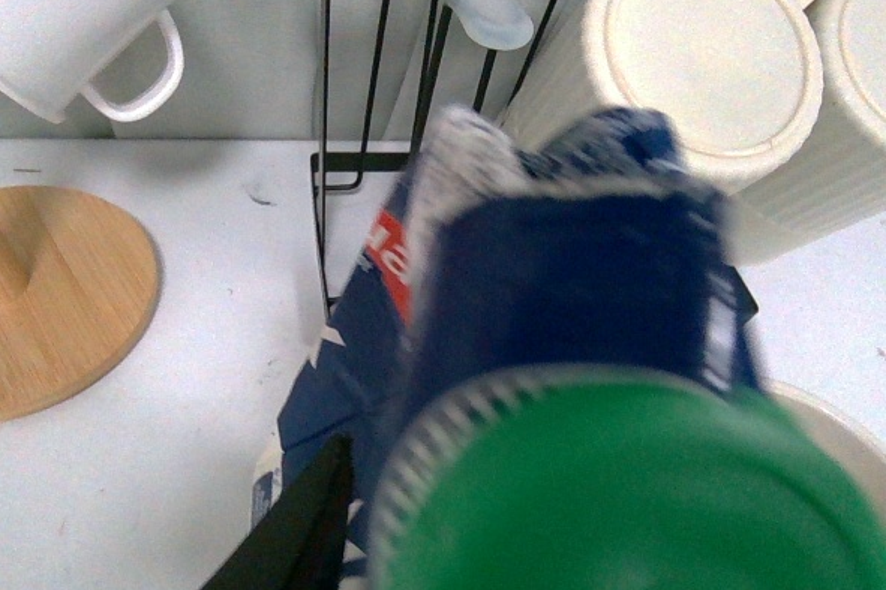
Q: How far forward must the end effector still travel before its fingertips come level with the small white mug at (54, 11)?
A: About 4.4 in.
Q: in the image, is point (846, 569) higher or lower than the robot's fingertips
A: In the image, point (846, 569) appears lower than the robot's fingertips.
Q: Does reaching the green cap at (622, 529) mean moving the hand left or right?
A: Right for the green cap at (622, 529).
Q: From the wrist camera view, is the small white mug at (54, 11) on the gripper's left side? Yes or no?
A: Yes.
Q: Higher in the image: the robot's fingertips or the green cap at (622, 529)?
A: The robot's fingertips are higher in the image.
